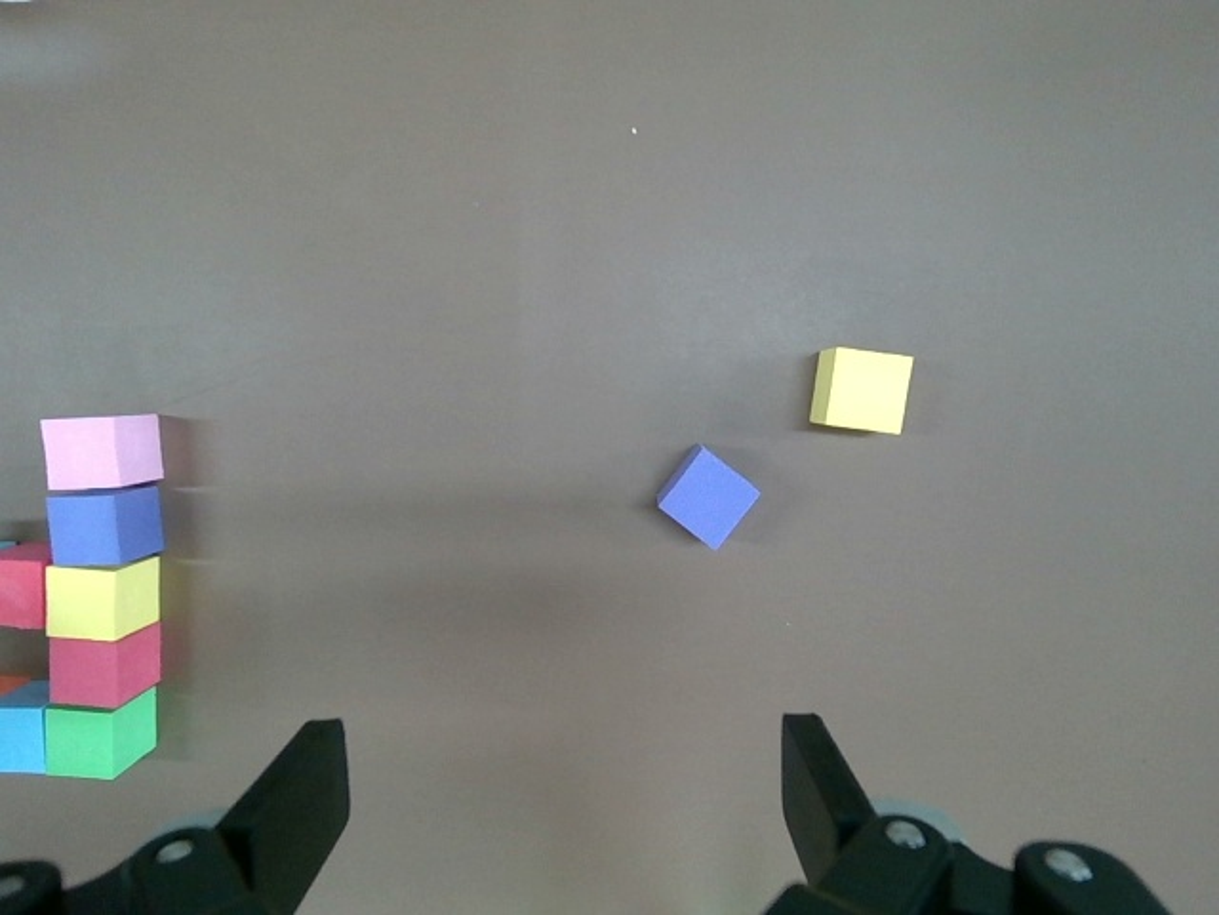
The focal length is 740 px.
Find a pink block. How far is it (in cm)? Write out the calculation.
Pixel: (99, 675)
Endpoints: (102, 643), (111, 707)
Size in the image = sqrt((111 - 102)**2 + (707 - 643)**2) = 65 px
Real size ~ 5.7 cm
Depth = focal length * real size / size in the image = 740 * 5.7 / 65 = 64.9 cm
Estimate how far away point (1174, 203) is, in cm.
60.9
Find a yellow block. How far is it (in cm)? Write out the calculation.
Pixel: (861, 386)
Endpoints: (856, 429), (866, 352)
Size in the image = sqrt((866 - 856)**2 + (429 - 352)**2) = 78 px
Real size ~ 6.1 cm
Depth = focal length * real size / size in the image = 740 * 6.1 / 78 = 57.9 cm
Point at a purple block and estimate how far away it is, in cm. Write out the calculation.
Pixel: (705, 496)
Endpoints: (674, 471), (738, 522)
Size in the image = sqrt((738 - 674)**2 + (522 - 471)**2) = 82 px
Real size ~ 6.6 cm
Depth = focal length * real size / size in the image = 740 * 6.6 / 82 = 59.6 cm
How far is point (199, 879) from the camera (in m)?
0.098
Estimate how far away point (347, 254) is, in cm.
64.6
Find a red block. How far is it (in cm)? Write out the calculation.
Pixel: (23, 563)
Endpoints: (25, 544), (25, 628)
Size in the image = 628 - 544 = 84 px
Real size ~ 7.5 cm
Depth = focal length * real size / size in the image = 740 * 7.5 / 84 = 66.1 cm
